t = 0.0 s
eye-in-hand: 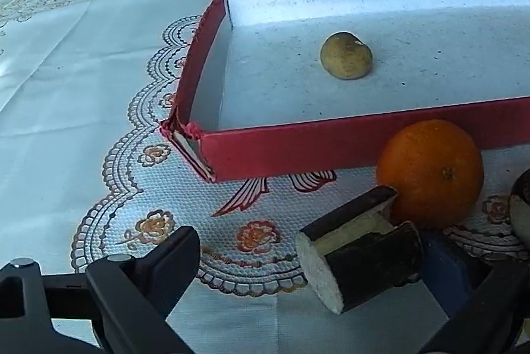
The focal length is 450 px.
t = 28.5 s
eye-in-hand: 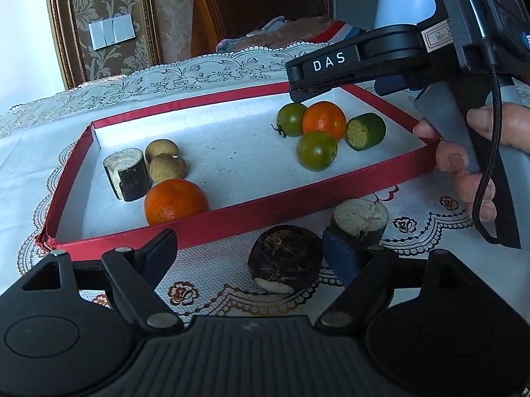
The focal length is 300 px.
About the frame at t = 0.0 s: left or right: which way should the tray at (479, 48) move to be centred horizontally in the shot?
left
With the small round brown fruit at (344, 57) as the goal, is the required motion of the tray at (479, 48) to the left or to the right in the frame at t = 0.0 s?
left
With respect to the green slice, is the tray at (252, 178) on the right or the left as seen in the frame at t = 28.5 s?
left
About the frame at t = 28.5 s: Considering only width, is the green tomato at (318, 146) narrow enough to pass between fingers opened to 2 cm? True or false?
false
